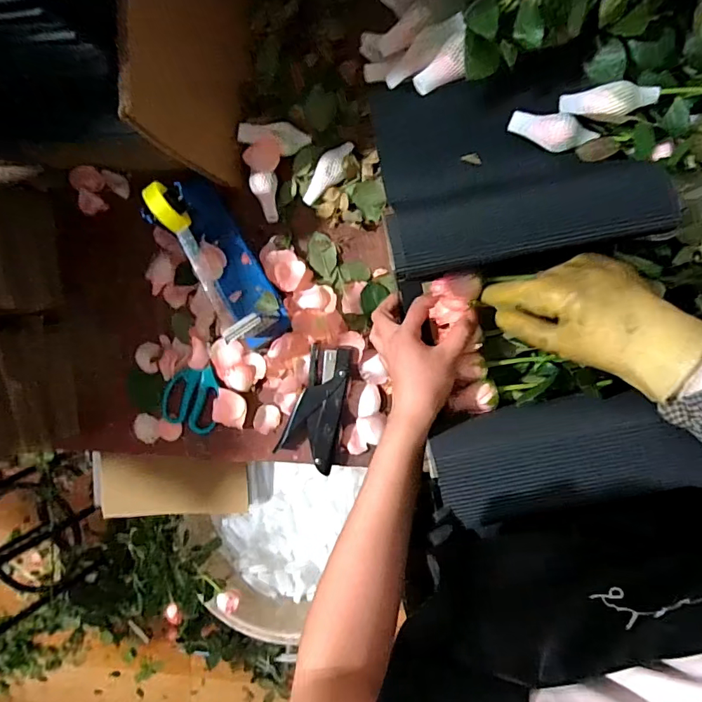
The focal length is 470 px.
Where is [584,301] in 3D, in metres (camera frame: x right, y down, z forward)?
(0.177, -0.037, 0.353)

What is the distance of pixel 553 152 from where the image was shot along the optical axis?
46.3 cm

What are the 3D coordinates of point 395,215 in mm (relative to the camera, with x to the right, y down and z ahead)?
(48, -145, 501)

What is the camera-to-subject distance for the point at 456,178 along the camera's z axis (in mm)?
494

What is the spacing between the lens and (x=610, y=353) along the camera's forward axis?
1.154 feet

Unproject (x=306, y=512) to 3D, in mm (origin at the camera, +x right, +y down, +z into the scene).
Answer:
(-109, 401, 1159)

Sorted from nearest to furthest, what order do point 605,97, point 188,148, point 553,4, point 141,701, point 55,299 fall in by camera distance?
1. point 553,4
2. point 605,97
3. point 188,148
4. point 55,299
5. point 141,701

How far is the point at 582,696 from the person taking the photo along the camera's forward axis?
19.8cm

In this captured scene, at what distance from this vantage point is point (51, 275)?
0.574 metres

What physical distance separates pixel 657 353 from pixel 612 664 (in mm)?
215

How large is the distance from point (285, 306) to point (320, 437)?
16.1cm

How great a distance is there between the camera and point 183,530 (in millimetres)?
1109

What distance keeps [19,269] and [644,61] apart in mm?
689

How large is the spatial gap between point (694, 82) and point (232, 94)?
476 millimetres

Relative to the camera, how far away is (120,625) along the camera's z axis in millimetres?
1537

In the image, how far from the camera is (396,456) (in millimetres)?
424

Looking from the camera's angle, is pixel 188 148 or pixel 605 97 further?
pixel 188 148

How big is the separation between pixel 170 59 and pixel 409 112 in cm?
26.0

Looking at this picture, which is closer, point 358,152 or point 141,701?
point 358,152

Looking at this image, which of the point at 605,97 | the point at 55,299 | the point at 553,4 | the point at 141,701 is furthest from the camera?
the point at 141,701

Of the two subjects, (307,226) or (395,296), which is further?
(307,226)

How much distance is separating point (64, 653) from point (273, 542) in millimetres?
1024

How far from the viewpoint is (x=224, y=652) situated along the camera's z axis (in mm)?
1500
